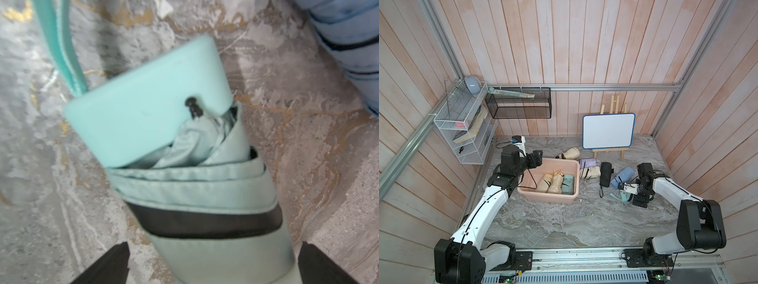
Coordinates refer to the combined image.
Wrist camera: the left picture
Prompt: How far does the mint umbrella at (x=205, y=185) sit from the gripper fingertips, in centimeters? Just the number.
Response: 5.1

